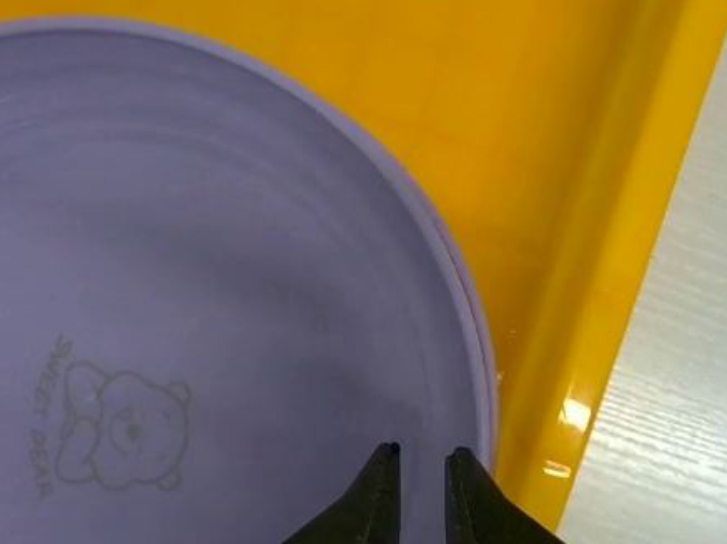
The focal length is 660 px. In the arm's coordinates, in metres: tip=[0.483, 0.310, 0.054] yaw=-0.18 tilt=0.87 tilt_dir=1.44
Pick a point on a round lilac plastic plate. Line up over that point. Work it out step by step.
Round lilac plastic plate: at (177, 295)
Where the gripper would land: (427, 451)
Offset right in the picture ≈ -0.067 m
Offset up in the picture ≈ 0.041 m
Picture right, in the arm's axes = (cos(yaw), sin(yaw)) = (cos(-0.18), sin(-0.18)) = (0.984, -0.179)
Picture up, in the arm's axes = (-sin(yaw), cos(yaw)) = (0.179, 0.984)
Move = offset right × picture right + offset up × picture up = -0.067 × (0.984, -0.179) + 0.041 × (0.179, 0.984) = (-0.059, 0.052) m
Target = tip + move = (0.483, 0.310) + (-0.059, 0.052) = (0.424, 0.362) m
Distance to move = √((-0.059)² + 0.052²) = 0.079 m
Lined up before moving (within 0.02 m)? 0.079 ≥ 0.02, so no
